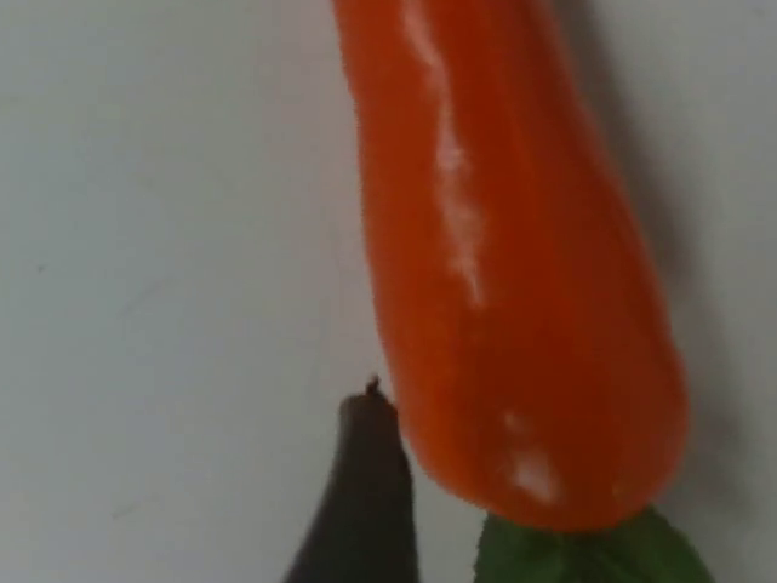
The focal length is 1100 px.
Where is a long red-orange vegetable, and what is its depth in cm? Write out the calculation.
Pixel: (476, 181)
Opposite edges: (360, 165), (582, 106)
Apparent size = sqrt((582 - 360)**2 + (165 - 106)**2) = 230 px
True size ~ 3.3 cm
Depth = focal length * true size / apparent size = 1100 * 3.3 / 230 = 15.8 cm
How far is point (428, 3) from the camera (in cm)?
15.1
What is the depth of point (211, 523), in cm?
18.7
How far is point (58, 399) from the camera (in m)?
0.183
